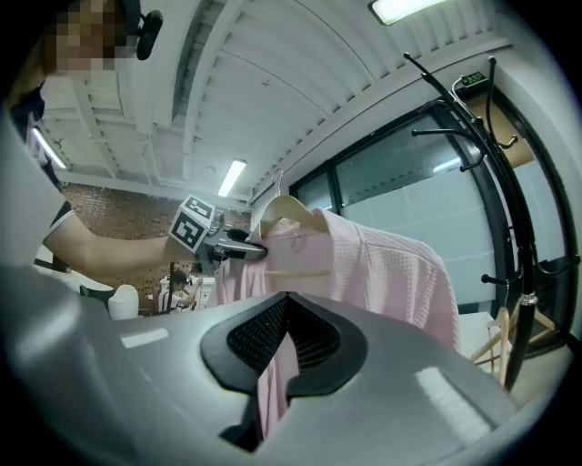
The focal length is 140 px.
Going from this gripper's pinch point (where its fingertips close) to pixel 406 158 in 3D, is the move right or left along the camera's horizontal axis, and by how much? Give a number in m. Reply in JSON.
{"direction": "right", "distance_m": 1.303}

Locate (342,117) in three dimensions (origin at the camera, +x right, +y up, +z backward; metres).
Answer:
(0.641, 1.372, -1.369)

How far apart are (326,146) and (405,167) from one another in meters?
1.053

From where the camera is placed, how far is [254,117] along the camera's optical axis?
1.471m

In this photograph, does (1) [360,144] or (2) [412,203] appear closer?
(2) [412,203]

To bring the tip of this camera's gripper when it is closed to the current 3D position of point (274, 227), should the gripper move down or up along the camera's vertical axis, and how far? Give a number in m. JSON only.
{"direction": "up", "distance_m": 0.056}

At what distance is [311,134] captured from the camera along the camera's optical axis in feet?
5.805

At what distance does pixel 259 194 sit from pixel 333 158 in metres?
1.841

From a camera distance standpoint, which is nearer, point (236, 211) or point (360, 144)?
point (360, 144)

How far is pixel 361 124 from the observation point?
1.332m

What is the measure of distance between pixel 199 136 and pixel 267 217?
7.523ft

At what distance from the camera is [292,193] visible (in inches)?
106.56

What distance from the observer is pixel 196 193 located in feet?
8.941

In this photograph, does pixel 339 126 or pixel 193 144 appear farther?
pixel 193 144

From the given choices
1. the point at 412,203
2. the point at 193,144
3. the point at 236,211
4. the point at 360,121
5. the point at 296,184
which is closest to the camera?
the point at 412,203

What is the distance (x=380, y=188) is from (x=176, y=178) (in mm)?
3604

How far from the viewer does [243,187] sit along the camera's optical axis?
3.141m

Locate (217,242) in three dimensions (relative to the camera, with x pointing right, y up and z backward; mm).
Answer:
(-141, -27, -248)

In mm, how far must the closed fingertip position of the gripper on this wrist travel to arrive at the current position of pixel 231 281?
244

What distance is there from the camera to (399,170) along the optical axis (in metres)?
1.231

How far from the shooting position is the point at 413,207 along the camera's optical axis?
108.5 cm

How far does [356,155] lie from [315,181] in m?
0.812

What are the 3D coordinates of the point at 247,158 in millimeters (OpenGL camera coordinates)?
(-757, 1237, -2224)

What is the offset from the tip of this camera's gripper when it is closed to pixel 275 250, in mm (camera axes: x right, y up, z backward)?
(-24, 9, -165)

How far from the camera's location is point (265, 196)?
3024 millimetres

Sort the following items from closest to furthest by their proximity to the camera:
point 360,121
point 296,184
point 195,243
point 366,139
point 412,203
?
point 195,243
point 412,203
point 360,121
point 366,139
point 296,184

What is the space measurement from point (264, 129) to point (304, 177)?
1.069 meters
